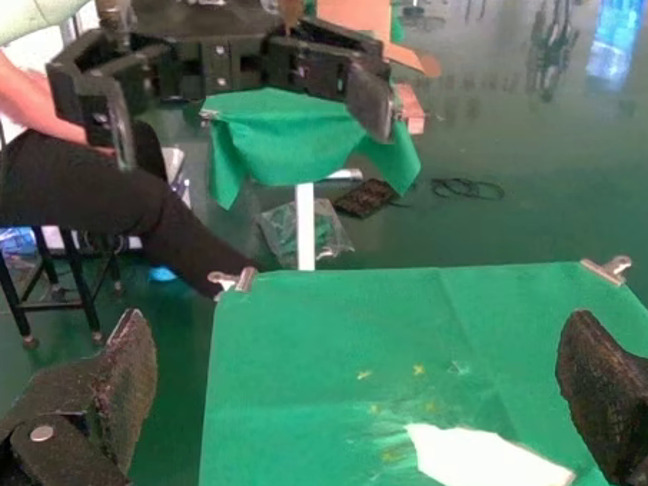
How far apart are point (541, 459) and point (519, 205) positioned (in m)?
1.920

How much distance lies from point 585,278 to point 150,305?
1.431m

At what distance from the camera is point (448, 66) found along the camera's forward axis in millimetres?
3886

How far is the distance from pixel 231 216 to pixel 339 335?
1.834 m

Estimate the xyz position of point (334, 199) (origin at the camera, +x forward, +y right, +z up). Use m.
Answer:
(2.528, 0.038, 0.171)

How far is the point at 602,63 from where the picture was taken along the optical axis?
12.754 ft

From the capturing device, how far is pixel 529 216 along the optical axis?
2330 mm

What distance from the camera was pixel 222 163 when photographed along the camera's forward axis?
1.782 m

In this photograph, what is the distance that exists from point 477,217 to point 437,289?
5.058ft

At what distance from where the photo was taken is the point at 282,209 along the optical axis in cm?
256.7

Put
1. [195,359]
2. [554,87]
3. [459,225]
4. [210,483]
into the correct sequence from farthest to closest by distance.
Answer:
[554,87] > [459,225] > [195,359] > [210,483]

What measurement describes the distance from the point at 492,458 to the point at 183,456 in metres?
1.041

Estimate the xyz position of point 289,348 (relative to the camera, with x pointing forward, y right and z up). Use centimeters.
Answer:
(75.6, -4.3, -12.9)

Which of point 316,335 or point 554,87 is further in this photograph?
point 554,87

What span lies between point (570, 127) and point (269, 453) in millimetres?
2812

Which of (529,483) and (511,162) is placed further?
(511,162)

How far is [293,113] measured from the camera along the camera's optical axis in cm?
159.2

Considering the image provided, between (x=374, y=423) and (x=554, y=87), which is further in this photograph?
(x=554, y=87)

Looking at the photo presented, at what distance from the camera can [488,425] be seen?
646mm

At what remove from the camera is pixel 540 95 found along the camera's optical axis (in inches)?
134.86

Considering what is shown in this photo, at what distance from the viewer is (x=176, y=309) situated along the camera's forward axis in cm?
195.6

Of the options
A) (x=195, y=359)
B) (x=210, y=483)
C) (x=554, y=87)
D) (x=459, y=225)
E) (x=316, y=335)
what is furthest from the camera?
(x=554, y=87)

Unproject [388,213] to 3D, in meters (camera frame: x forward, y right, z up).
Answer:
(2.421, 0.245, 0.109)
